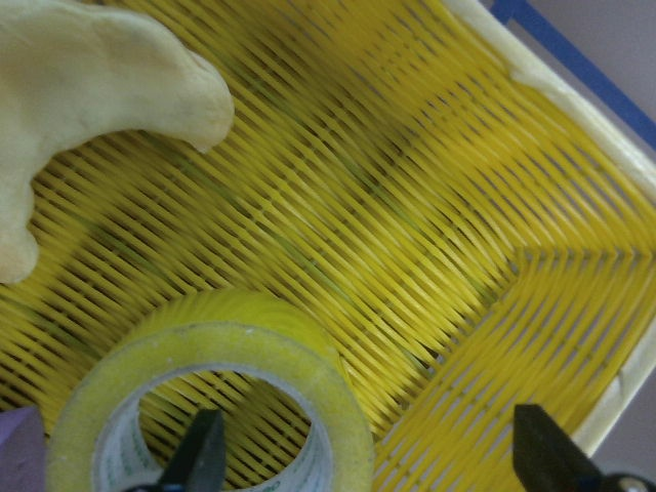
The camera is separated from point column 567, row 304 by 20.2 centimetres.
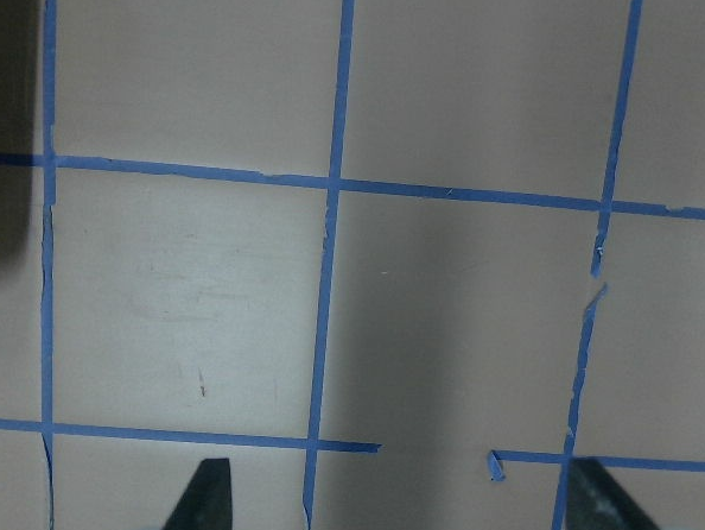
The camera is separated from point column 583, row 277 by 49.6 centimetres.
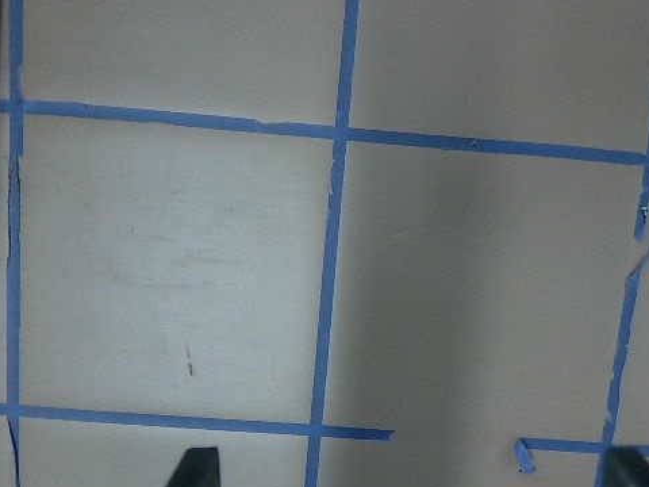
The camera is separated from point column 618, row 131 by 46.8 centimetres.
